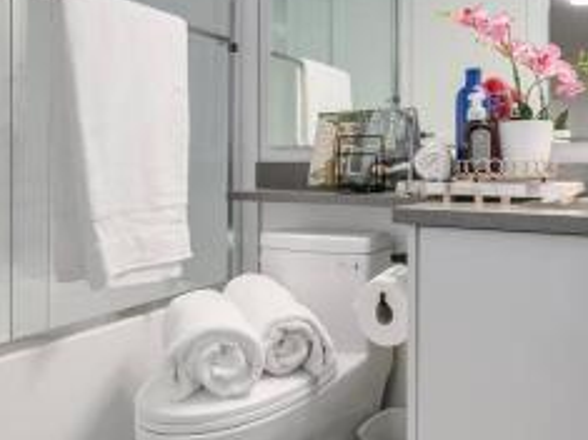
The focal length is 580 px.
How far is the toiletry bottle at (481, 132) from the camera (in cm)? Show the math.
Edges: (481, 87), (481, 168)
Actual span: about 19.7 cm
Apparent span = 168 - 87 = 81 px
Distance from the camera = focal length * actual span / apparent span = 580 * 19.7 / 81 = 141.1 cm
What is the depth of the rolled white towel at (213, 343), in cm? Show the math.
Edges: (213, 289), (213, 395)
Actual span: about 21.4 cm
Apparent span = 395 - 289 = 106 px
Distance from the camera = focal length * actual span / apparent span = 580 * 21.4 / 106 = 117.1 cm
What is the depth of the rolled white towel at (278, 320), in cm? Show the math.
Edges: (260, 273), (313, 378)
Actual span: about 26.2 cm
Apparent span = sqrt((313 - 260)^2 + (378 - 273)^2) = 118 px
Distance from the camera = focal length * actual span / apparent span = 580 * 26.2 / 118 = 128.8 cm
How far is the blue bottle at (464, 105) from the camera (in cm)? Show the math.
Edges: (477, 66), (457, 158)
Actual span: about 24.5 cm
Apparent span = sqrt((477 - 457)^2 + (158 - 66)^2) = 94 px
Distance from the camera = focal length * actual span / apparent span = 580 * 24.5 / 94 = 151.2 cm
